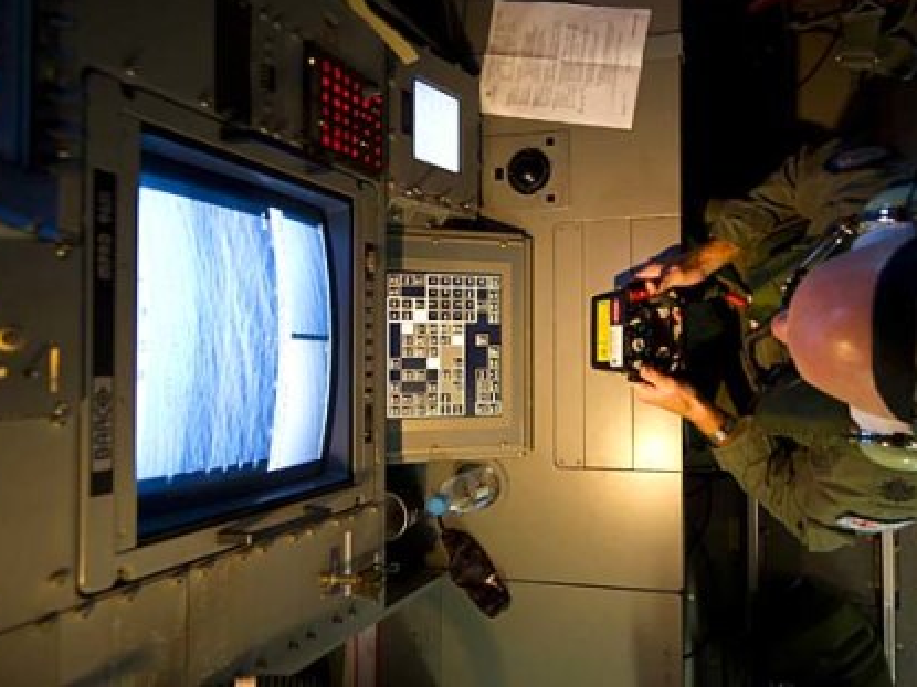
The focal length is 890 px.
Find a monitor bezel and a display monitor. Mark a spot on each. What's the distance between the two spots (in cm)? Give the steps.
Monitor bezel: at (118, 332), depth ≈ 91.3 cm
Display monitor: at (219, 343), depth ≈ 106.0 cm
Gap in the image plane ≈ 4.8 cm
Depth gap = 106.0 - 91.3 = 14.7 cm
Straight-line distance = √(gap in the image plane² + depth gap²) = √(4.8² + 14.7²) = 15.5 cm
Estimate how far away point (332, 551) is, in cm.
122.1
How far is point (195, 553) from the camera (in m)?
1.002
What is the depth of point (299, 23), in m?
1.173
